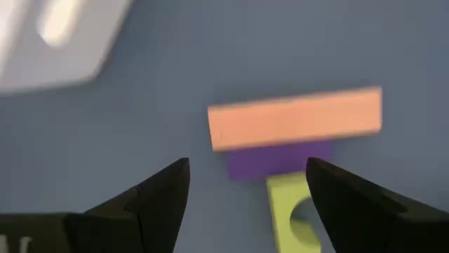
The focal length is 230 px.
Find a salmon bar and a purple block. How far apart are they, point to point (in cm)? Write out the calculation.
Salmon bar: at (295, 117), depth ≈ 16.5 cm
Purple block: at (281, 161), depth ≈ 17.9 cm
Offset across the image ≈ 3.4 cm
Depth offset = 17.9 − 16.5 = 1.4 cm
Total distance = √(offset across the image² + depth offset²) = √(3.4² + 1.4²) = 3.7 cm
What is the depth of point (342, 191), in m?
0.078
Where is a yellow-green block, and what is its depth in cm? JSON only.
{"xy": [282, 198], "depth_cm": 16.6}
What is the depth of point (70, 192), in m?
0.197
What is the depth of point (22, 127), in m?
0.187
